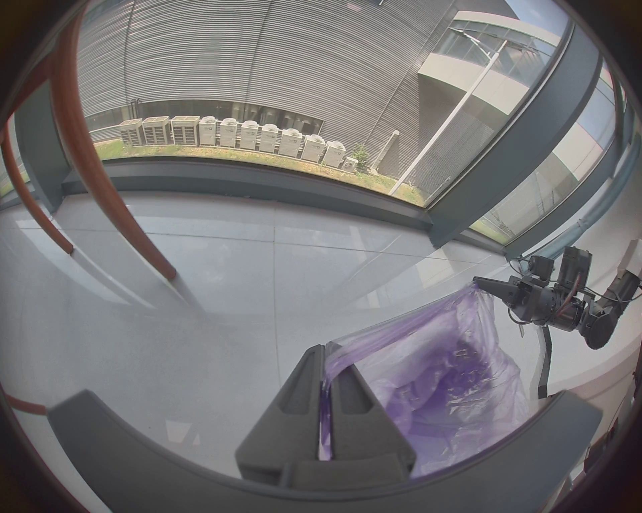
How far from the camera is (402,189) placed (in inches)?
23.73

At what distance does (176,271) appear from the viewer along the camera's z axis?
280mm

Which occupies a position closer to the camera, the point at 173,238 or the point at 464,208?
the point at 173,238

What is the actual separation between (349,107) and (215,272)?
49.4cm

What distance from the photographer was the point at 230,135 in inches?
14.25

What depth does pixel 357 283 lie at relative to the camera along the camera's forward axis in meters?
0.429

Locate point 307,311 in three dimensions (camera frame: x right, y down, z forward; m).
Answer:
(-0.028, 0.113, 0.348)

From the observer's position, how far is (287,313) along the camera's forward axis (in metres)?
0.331

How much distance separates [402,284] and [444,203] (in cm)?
42.2

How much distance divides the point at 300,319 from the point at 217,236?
260 mm

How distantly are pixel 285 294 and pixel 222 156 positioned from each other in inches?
16.26

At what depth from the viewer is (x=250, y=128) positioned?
36.0cm

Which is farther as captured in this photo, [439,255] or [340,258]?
[439,255]

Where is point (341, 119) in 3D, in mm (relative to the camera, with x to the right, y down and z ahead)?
(52, -354, 373)

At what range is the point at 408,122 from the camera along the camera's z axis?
0.382 m

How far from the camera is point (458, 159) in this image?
18.82 inches

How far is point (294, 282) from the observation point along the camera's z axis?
37.0 cm

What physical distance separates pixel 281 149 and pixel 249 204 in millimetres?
179

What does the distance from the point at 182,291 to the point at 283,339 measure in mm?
217

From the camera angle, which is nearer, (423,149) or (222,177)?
(222,177)

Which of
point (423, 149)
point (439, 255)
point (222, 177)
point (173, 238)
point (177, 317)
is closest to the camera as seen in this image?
point (177, 317)

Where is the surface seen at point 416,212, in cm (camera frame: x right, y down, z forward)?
(39.1, -18.0, 65.0)

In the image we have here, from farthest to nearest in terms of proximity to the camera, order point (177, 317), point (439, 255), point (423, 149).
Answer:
point (439, 255) → point (423, 149) → point (177, 317)
